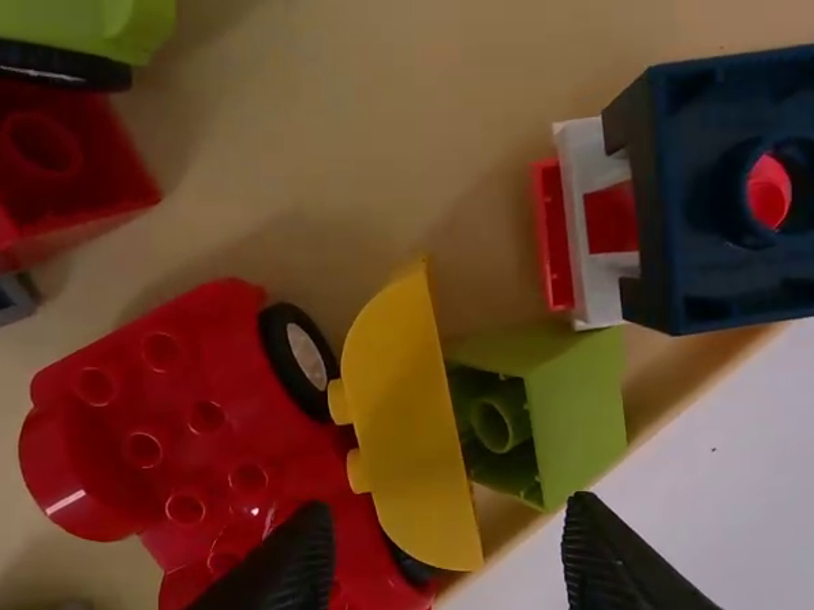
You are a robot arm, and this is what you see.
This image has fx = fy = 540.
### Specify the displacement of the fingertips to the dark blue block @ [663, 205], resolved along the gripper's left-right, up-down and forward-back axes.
Right: 2.6 cm, up: 5.8 cm, back: 0.4 cm

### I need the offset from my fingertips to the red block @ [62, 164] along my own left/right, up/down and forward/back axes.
Left: 7.8 cm, up: 5.6 cm, forward: 4.0 cm

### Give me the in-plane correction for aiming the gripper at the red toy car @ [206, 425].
Left: 5.0 cm, up: 0.7 cm

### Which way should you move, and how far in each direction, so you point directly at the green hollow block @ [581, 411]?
Right: 2.7 cm, up: 0.8 cm

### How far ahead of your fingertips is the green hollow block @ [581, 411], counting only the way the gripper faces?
About 2.4 cm

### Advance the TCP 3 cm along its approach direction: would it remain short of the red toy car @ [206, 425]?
Nope

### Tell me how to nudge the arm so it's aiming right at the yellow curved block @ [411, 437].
Left: 0.8 cm, up: 0.8 cm

